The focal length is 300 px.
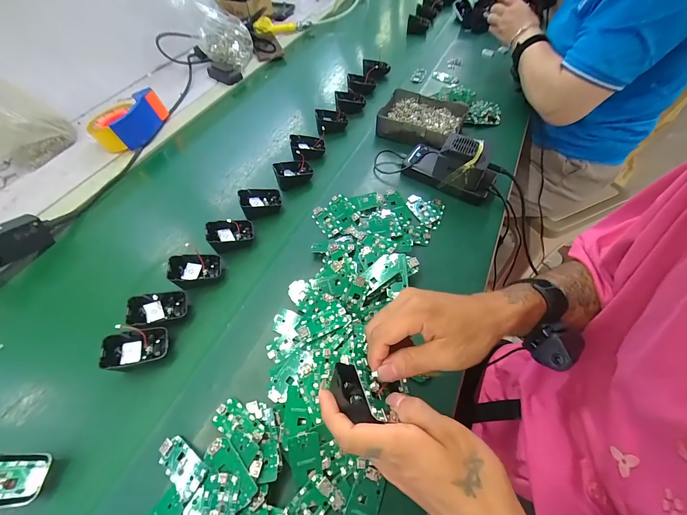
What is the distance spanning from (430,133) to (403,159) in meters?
0.074

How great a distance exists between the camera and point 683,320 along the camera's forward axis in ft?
0.712

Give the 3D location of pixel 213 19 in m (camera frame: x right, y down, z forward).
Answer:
(-0.358, -0.657, 0.816)

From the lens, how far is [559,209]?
2.615ft

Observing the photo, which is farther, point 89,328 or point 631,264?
point 89,328

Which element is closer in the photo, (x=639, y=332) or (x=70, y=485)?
(x=639, y=332)

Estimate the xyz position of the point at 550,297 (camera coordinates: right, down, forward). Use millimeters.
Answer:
(213, 42, 304)

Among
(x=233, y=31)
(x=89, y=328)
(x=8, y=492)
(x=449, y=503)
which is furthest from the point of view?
(x=233, y=31)

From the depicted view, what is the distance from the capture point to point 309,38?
3.129ft

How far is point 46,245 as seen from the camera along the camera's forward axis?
0.492m

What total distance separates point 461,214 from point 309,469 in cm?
42.0

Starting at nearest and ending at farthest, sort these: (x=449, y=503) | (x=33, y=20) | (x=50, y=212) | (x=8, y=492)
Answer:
(x=449, y=503) → (x=8, y=492) → (x=50, y=212) → (x=33, y=20)

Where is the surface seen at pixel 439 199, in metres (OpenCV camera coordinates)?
(0.165, -0.099, 0.506)

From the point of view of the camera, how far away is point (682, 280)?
222 millimetres

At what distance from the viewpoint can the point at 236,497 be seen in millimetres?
273

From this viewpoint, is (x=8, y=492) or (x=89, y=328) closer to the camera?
(x=8, y=492)

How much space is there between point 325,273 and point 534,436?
1.062ft

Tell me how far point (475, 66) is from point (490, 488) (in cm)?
112.2

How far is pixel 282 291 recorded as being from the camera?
1.382 ft

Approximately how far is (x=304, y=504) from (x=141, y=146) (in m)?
0.705

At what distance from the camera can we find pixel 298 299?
40.1 cm

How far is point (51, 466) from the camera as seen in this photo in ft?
1.053

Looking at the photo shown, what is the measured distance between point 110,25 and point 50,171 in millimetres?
594
